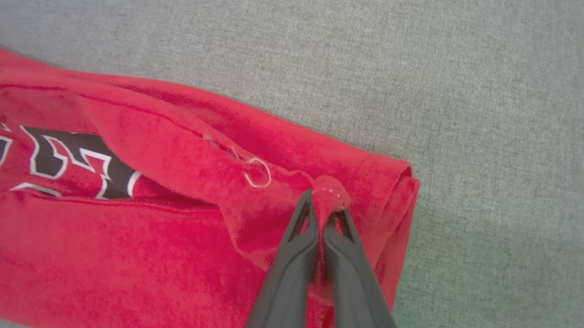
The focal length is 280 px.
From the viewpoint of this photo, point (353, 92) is 16.4 cm away.
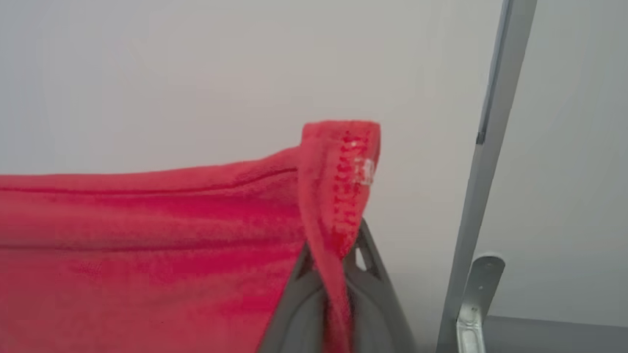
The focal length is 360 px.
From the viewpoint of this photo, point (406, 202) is 41.8 cm away.
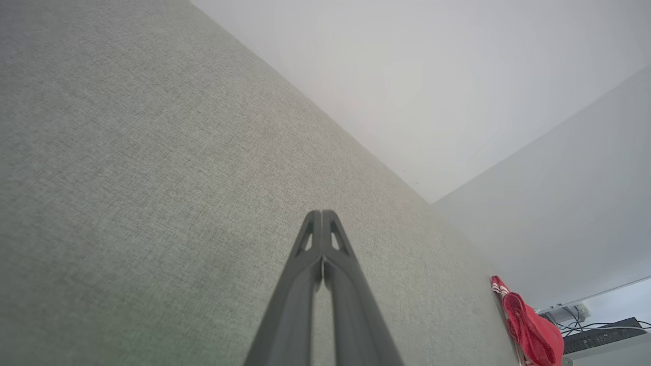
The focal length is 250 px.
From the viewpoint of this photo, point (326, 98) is 65.2 cm away.
